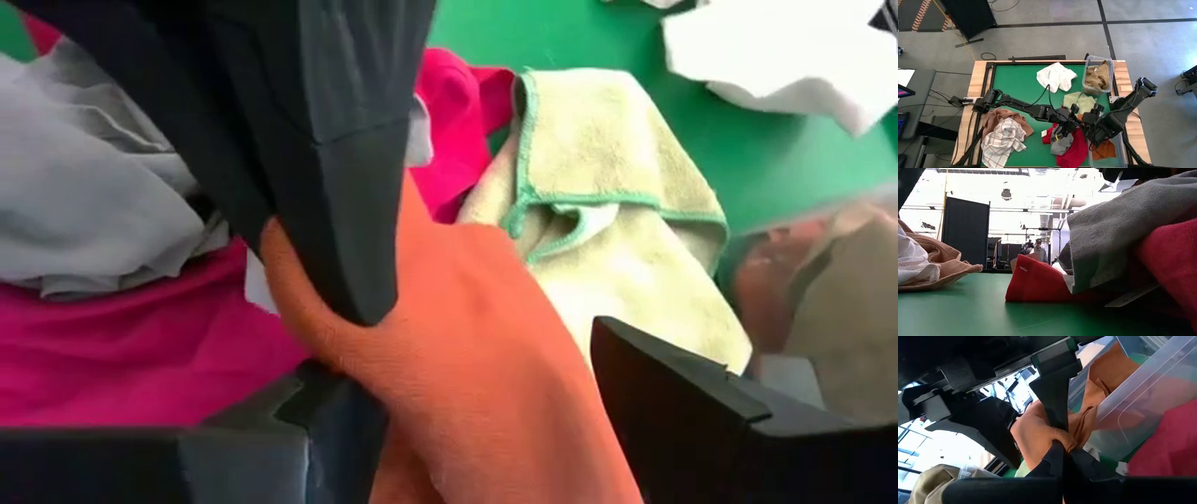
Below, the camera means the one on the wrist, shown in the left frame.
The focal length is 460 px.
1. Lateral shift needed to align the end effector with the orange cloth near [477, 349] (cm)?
left by 0.6 centimeters
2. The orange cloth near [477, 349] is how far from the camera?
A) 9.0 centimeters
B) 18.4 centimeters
A
